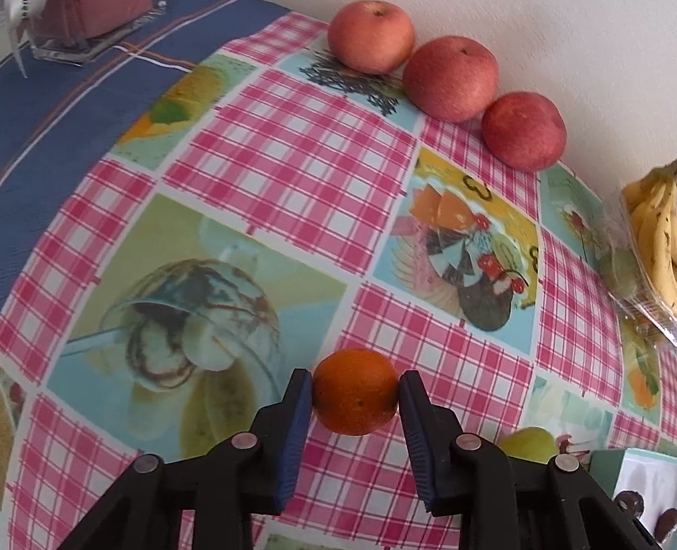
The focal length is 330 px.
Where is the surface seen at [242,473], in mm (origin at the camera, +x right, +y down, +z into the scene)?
(-23, 46, 66)

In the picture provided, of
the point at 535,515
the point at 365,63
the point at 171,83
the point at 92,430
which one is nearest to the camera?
the point at 535,515

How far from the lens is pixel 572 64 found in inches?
8.37

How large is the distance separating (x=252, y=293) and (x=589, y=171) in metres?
0.381

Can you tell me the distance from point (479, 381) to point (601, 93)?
31.1cm

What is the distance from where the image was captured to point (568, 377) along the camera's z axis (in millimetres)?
183

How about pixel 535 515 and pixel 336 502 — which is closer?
pixel 535 515

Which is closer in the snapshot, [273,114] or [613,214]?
[273,114]

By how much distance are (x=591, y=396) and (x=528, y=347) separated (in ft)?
0.273

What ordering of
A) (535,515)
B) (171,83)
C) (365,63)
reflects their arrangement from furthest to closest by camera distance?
(365,63) → (171,83) → (535,515)

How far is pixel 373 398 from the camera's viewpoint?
0.373 feet

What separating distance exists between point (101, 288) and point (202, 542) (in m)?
0.131

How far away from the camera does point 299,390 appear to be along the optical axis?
0.329 feet

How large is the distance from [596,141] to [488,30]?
167 mm

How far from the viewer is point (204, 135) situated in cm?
17.3

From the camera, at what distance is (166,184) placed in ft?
0.513

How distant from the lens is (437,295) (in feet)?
0.577

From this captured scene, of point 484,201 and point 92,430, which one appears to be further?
point 484,201

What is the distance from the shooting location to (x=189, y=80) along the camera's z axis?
18.7cm

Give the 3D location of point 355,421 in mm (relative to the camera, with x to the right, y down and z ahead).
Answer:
(6, 54, 115)

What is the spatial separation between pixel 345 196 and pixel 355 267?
1.66 inches

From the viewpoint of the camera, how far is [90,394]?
111 millimetres

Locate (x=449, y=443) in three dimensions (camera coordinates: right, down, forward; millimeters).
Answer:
(28, 43, 74)
